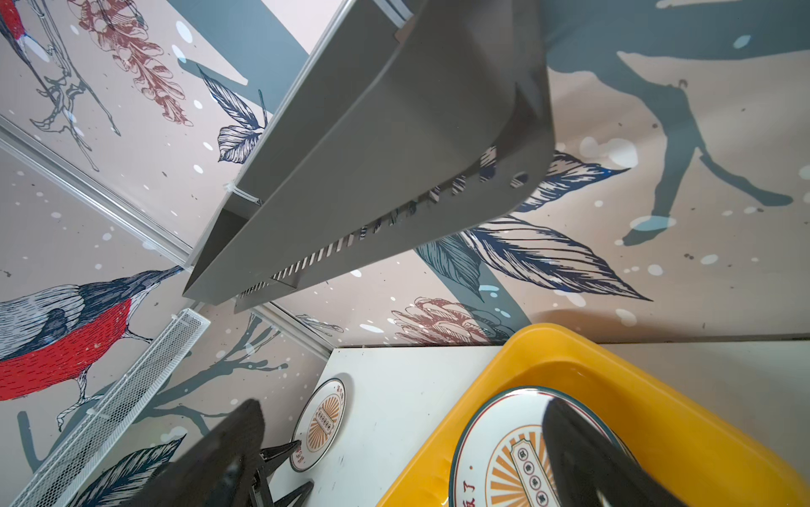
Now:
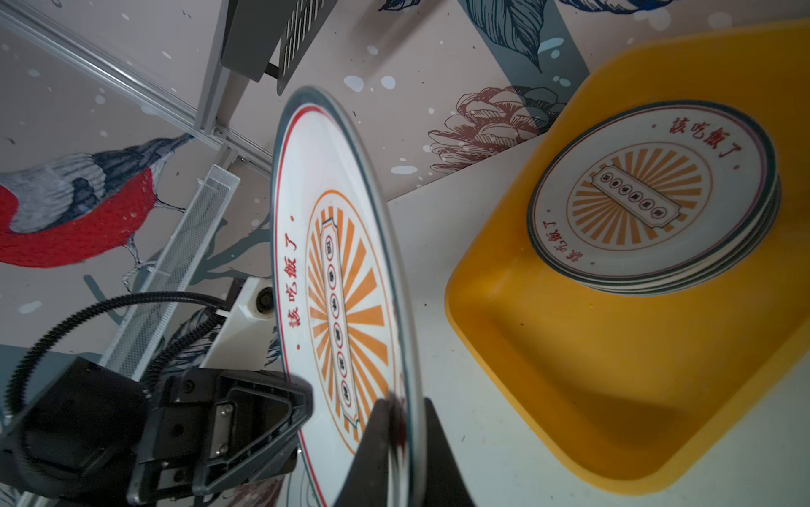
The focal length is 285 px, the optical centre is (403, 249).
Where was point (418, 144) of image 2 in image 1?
[383, 315]
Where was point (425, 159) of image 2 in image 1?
[390, 327]
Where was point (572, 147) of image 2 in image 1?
[498, 400]
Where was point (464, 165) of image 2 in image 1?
[425, 342]
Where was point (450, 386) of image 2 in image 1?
out of view
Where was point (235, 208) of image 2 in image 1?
[203, 338]
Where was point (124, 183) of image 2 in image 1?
[99, 314]
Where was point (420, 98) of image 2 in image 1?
[383, 288]
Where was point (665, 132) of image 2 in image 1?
hidden
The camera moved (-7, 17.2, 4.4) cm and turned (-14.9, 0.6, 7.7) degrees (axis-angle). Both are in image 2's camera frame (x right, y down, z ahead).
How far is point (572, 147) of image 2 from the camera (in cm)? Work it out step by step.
Same point in image 1: (498, 400)
Lens distortion: small, but non-square pixels can throw off triangulation
Depth by eye: about 33.5 cm
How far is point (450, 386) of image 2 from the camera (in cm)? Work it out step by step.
Same point in image 1: out of view, so can't triangulate
Depth by eye: about 39.1 cm
